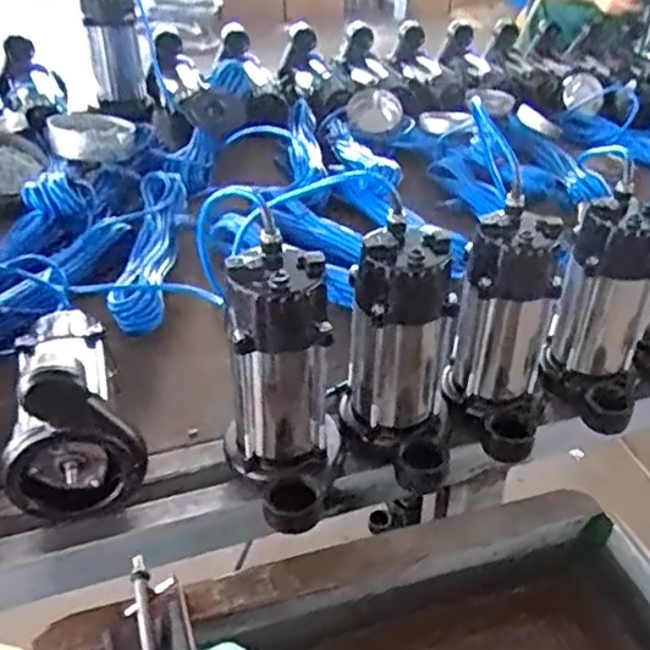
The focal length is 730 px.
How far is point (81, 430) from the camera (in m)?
0.671
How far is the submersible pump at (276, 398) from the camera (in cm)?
68.7
